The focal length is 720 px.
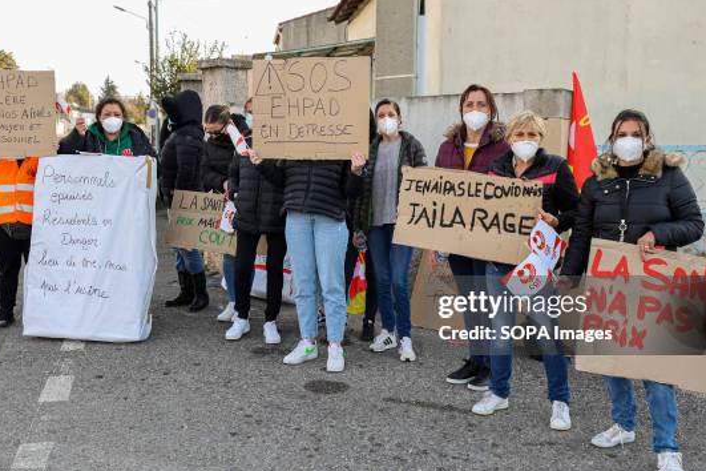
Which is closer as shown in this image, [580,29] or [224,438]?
[224,438]

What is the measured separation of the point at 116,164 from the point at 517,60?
6.36 meters

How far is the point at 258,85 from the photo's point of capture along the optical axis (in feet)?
15.8

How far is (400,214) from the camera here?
4578mm

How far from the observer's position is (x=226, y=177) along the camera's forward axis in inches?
239

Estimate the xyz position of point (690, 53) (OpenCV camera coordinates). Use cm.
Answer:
(432, -232, 924)

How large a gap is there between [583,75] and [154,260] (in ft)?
21.8

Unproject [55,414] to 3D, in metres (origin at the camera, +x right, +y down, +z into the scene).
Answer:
(-1.66, 0.99, 4.03)

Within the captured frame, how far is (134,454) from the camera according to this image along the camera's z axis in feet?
11.7

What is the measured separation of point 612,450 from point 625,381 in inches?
14.3

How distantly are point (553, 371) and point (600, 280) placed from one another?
661 millimetres

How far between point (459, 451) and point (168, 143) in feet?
13.4

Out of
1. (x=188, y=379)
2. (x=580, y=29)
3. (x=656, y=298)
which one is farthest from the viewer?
(x=580, y=29)

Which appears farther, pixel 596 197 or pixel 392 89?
pixel 392 89

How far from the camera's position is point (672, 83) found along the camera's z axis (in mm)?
9358

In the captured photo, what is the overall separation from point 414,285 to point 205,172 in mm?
2010

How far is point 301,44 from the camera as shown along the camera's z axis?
34.7 meters

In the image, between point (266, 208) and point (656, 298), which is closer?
point (656, 298)

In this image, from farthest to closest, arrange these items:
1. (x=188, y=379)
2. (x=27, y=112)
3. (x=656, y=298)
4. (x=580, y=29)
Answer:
(x=580, y=29) → (x=27, y=112) → (x=188, y=379) → (x=656, y=298)

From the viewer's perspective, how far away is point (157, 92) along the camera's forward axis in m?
25.8

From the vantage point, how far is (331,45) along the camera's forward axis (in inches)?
581

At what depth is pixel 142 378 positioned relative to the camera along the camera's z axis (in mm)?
4668

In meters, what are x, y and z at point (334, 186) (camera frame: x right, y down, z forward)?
(-0.13, -0.33, 4.87)
